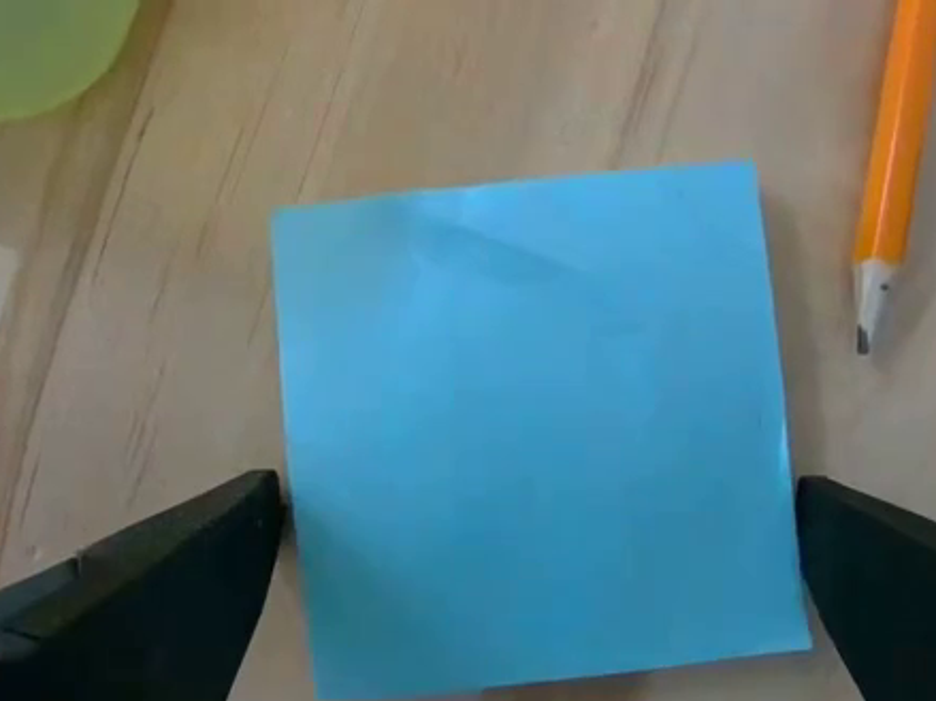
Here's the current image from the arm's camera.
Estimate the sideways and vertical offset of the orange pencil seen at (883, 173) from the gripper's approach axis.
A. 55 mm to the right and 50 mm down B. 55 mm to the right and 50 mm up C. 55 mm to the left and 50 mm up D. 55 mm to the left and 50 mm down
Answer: B
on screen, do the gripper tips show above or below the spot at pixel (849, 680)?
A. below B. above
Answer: B
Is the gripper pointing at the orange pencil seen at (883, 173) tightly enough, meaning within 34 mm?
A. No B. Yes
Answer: A
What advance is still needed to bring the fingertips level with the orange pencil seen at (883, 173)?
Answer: 22 mm
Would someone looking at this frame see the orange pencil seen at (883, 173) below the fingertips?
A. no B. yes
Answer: A
